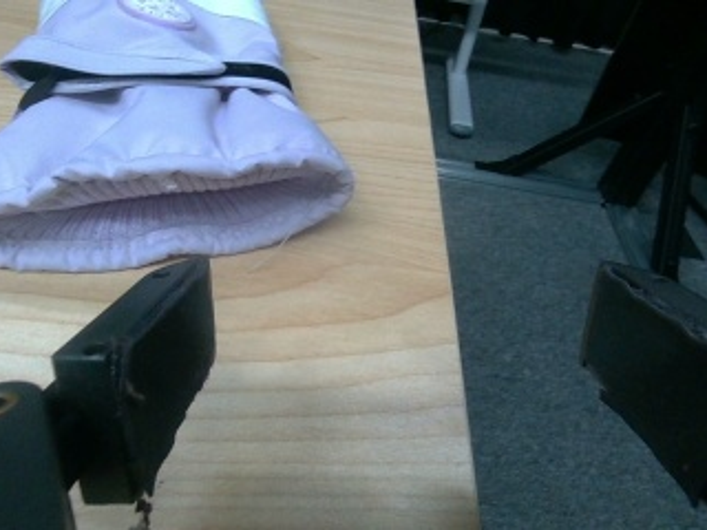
The spot at pixel x=396, y=350 and the spot at pixel x=646, y=383 differ in depth, and the closer of them is the spot at pixel x=646, y=383.
The vector from the spot at pixel x=396, y=350 to the spot at pixel x=405, y=202 has a length of 72 mm.
In camera coordinates, the spot at pixel x=405, y=202 has a depth of 193 mm.
The camera sees the spot at pixel x=449, y=504 at a depth of 115 mm.
